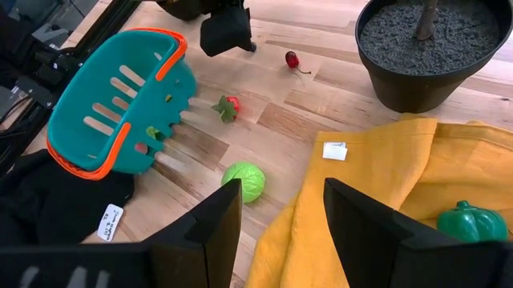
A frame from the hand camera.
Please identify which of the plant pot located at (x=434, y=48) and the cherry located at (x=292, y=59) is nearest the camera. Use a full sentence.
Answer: Of the plant pot located at (x=434, y=48) and the cherry located at (x=292, y=59), the shallower in depth is the plant pot.
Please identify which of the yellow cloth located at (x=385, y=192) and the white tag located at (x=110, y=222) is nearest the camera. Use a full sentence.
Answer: Of the yellow cloth located at (x=385, y=192) and the white tag located at (x=110, y=222), the shallower in depth is the yellow cloth.
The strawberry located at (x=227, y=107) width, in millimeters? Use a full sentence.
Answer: The strawberry located at (x=227, y=107) is roughly 33 millimeters across.
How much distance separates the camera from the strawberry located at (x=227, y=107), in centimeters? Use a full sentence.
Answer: The strawberry located at (x=227, y=107) has a depth from the camera of 36.5 centimeters.
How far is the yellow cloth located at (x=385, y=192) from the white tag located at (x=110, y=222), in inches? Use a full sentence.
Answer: As the crow flies, the yellow cloth located at (x=385, y=192) to the white tag located at (x=110, y=222) is 15.0 inches.
